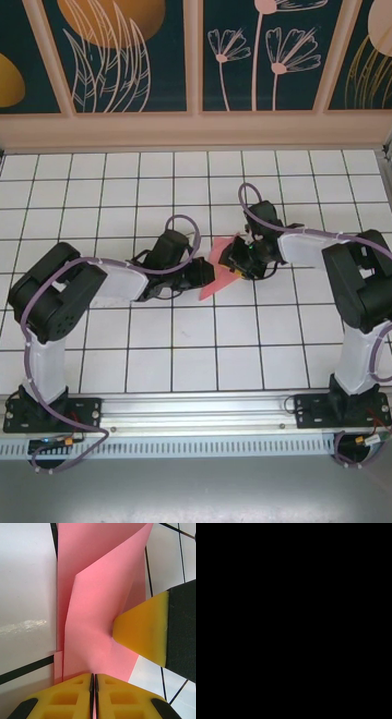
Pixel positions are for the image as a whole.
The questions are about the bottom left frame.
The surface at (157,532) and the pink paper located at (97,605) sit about 5 inches from each other.
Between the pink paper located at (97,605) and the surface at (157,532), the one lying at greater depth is the surface at (157,532).
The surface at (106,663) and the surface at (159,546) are 6 inches apart.
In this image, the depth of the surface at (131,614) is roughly 4 inches.
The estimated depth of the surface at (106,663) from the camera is 4 inches.
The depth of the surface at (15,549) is 3 inches.
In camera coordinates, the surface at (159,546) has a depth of 7 inches.
